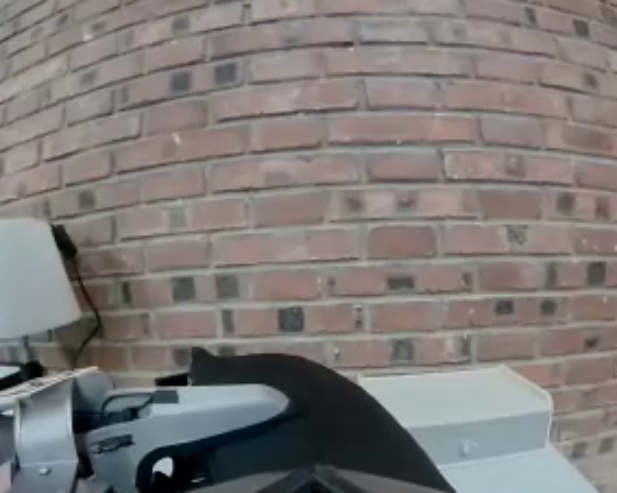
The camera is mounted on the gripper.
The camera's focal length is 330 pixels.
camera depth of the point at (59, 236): 50.0 centimetres
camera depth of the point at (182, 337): 52.9 centimetres
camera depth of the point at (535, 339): 48.0 centimetres
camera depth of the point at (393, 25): 51.3 centimetres
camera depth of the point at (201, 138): 53.3 centimetres
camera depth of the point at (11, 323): 36.0 centimetres
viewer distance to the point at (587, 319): 47.2 centimetres
